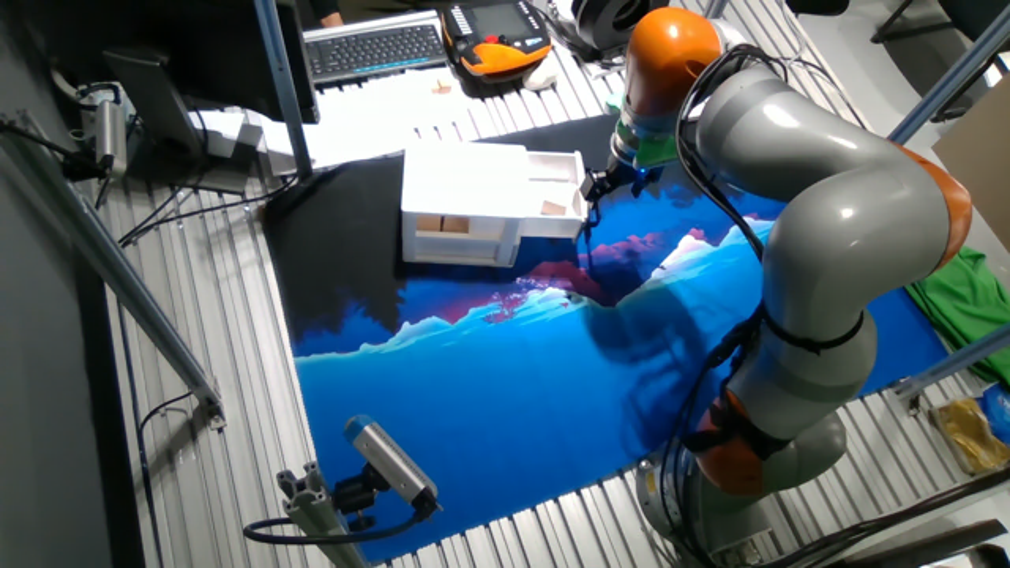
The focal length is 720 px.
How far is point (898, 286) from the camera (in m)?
0.74
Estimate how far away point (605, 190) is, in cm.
127.0
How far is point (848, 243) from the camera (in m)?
0.70
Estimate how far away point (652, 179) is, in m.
1.31
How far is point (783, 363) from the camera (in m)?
0.86
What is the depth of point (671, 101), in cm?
101.2
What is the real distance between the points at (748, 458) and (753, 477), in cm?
3.3
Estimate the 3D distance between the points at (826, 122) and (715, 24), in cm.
27.6
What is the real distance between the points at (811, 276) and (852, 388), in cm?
22.1
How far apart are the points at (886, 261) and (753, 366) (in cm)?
25.5
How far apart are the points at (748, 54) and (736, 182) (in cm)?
22.5
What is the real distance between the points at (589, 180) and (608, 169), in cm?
3.8
